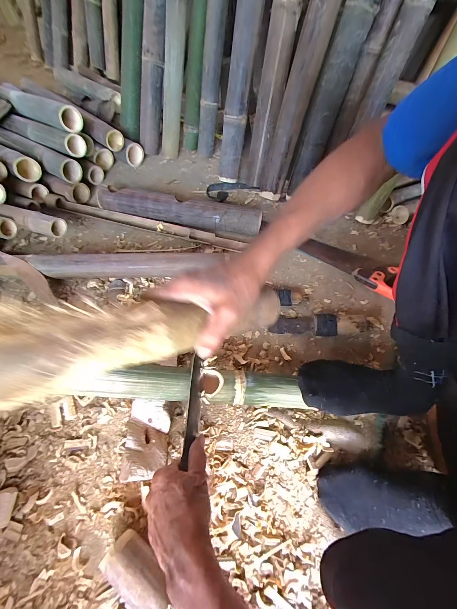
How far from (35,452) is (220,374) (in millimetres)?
352

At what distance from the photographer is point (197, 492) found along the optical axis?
1.015 feet

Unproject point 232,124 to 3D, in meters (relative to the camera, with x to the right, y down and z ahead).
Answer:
(0.012, -0.535, 0.736)

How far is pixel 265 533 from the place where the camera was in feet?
1.248

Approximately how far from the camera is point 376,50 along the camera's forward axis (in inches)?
24.47

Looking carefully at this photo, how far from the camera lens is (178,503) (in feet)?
0.959

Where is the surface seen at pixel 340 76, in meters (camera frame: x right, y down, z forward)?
(0.276, -0.565, 0.611)

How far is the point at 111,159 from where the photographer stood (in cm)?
88.7

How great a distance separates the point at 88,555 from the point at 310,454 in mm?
375

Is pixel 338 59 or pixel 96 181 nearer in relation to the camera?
pixel 338 59

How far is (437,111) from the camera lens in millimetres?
232

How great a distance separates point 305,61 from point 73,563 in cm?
106.6

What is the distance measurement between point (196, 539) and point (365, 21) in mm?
968

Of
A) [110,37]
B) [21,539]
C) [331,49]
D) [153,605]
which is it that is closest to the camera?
[153,605]

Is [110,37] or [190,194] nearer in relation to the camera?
[190,194]

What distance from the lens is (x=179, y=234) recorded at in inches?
28.28

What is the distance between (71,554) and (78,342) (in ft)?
1.278

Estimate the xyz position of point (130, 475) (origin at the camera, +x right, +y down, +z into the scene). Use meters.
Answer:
(-0.150, 0.260, 0.377)

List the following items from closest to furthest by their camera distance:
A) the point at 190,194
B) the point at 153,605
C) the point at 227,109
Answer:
1. the point at 153,605
2. the point at 227,109
3. the point at 190,194

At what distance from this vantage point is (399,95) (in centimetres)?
74.5

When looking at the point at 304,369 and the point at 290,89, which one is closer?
the point at 304,369

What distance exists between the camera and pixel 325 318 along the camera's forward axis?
552 mm

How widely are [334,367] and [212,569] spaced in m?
0.315
